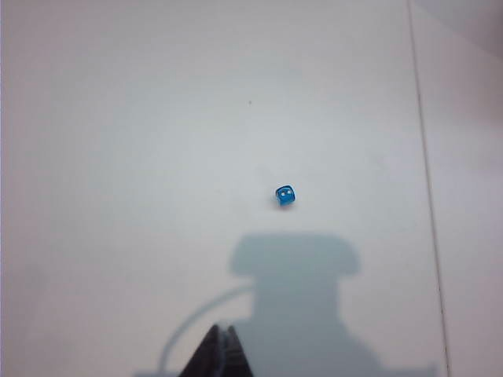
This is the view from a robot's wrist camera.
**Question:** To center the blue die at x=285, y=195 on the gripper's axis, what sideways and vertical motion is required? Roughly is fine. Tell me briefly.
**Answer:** It's 3cm right and 6cm down in the gripper's frame.

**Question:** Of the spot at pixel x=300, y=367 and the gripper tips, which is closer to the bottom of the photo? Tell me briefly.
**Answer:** The spot at pixel x=300, y=367 is nearer the bottom of the photo than the gripper tips.

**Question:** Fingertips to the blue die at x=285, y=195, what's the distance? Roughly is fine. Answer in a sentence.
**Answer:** From the end effector fingertips to the blue die at x=285, y=195 it is 17cm.

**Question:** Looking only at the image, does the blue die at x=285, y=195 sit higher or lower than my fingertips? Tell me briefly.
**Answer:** In the image, the blue die at x=285, y=195 appears higher than the fingertips.

